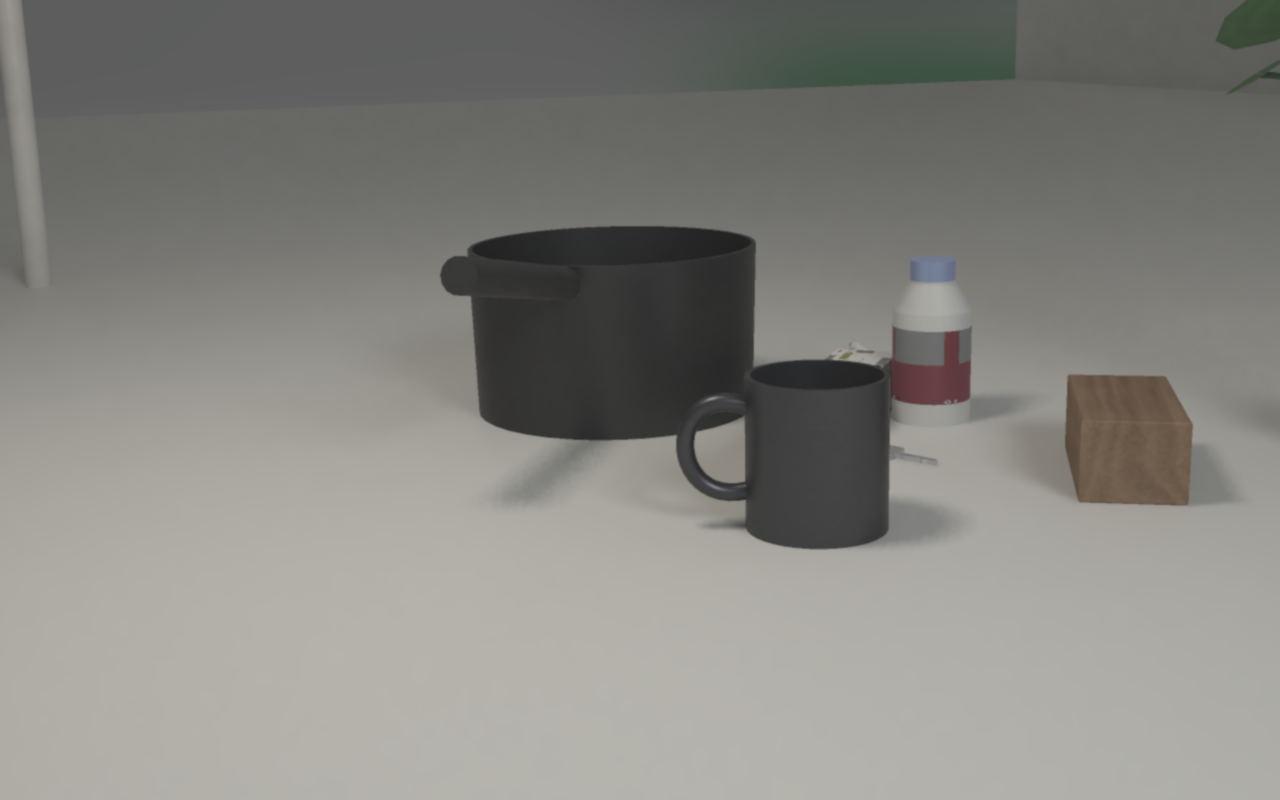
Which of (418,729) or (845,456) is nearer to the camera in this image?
(418,729)

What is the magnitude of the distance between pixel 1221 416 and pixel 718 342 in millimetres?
339

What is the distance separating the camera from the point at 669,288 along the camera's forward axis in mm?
1041

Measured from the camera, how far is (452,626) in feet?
2.433

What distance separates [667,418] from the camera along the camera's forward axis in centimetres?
106.2

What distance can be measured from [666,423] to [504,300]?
13.3 cm

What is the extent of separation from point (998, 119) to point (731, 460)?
3.136 m

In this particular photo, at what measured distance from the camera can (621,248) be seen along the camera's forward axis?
1.224 metres

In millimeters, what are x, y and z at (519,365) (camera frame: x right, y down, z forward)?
(-79, -23, 1068)

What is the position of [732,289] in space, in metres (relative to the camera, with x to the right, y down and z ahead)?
(0.061, -0.073, 1.075)

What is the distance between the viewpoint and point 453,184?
2719mm

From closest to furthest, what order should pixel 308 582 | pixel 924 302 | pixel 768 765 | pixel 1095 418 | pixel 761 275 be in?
1. pixel 768 765
2. pixel 308 582
3. pixel 1095 418
4. pixel 924 302
5. pixel 761 275

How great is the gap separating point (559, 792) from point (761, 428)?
29.9 centimetres

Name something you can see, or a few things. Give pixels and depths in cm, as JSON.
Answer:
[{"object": "bottle", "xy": [931, 347], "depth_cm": 106.0}, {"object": "pot", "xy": [607, 327], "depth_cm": 104.0}]

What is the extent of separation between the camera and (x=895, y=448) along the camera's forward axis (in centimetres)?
100.8

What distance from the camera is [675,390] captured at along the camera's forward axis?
1.060 metres

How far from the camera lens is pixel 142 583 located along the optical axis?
2.654 feet
